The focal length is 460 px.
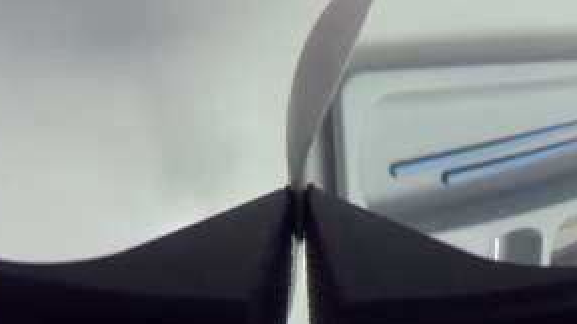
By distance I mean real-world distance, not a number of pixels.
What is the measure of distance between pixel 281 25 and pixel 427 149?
110mm

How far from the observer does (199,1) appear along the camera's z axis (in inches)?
8.40

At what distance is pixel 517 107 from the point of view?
0.272 meters

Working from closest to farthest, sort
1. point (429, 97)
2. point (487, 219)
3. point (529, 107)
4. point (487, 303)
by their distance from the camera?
1. point (487, 303)
2. point (487, 219)
3. point (429, 97)
4. point (529, 107)

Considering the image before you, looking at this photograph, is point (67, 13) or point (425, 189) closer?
point (67, 13)

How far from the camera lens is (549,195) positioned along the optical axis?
0.251 m

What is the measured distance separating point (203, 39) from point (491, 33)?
0.588 feet

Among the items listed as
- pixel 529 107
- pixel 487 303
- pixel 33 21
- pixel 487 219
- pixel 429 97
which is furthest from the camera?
pixel 529 107

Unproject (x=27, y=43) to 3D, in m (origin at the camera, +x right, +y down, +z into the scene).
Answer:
(-0.130, -0.053, 0.194)

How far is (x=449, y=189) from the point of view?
26.1 centimetres

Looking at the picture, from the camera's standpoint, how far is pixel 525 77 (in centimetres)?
22.0

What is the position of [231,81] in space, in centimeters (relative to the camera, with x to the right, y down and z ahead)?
(-2.9, -4.0, 22.3)

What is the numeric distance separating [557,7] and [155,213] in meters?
0.300

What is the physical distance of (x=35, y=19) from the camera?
0.633 feet

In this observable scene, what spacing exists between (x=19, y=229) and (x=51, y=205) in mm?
24

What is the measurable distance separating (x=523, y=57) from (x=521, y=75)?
0.065m

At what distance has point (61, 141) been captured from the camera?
0.205m

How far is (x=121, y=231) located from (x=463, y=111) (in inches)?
8.05

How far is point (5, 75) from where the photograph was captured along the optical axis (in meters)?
0.193

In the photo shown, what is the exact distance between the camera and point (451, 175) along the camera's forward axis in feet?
0.845

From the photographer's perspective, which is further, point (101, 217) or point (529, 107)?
point (529, 107)

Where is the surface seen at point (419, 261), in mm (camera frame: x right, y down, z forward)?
(19, 15, 65)

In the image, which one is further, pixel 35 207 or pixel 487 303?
pixel 35 207
